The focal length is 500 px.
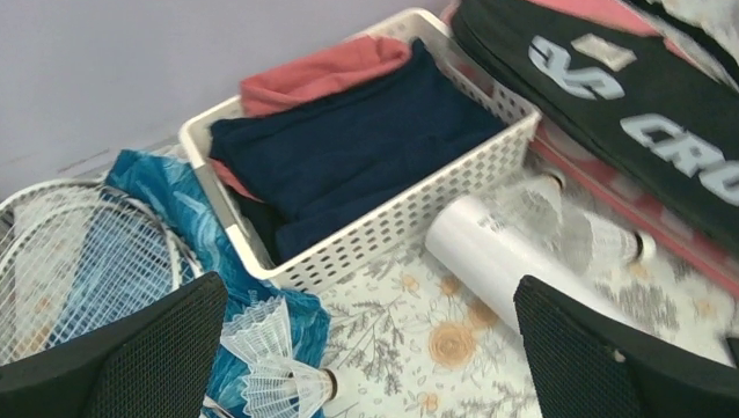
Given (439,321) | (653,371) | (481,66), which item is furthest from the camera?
(481,66)

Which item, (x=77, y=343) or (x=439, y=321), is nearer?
(x=77, y=343)

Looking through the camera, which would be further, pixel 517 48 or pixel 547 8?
pixel 547 8

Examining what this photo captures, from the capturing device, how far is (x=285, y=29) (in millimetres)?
575

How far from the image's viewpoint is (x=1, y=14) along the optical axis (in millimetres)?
442

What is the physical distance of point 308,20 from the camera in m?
0.580

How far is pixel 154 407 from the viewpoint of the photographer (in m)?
0.101

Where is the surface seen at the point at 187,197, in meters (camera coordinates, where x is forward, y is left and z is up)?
(0.438, 0.159, 0.010)

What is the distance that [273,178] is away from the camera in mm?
481

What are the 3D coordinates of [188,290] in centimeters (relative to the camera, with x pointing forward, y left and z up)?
(12.6, 4.6, -2.0)

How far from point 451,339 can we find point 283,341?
0.467 ft

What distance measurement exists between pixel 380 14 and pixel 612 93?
0.286m

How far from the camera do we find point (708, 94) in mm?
494

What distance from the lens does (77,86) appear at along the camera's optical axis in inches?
20.50

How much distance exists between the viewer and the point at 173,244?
0.429 meters

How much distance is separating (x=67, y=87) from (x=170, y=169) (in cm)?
17.6

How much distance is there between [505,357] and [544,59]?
0.319m

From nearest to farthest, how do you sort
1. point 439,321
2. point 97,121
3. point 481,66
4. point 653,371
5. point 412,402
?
point 653,371 < point 412,402 < point 439,321 < point 481,66 < point 97,121

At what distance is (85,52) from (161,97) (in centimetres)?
9.2

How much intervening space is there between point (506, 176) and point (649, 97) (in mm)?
167

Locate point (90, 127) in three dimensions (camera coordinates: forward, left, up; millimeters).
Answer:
(565, 313, 91)

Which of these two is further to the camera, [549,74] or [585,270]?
[549,74]

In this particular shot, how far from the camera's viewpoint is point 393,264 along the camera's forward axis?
0.473 metres
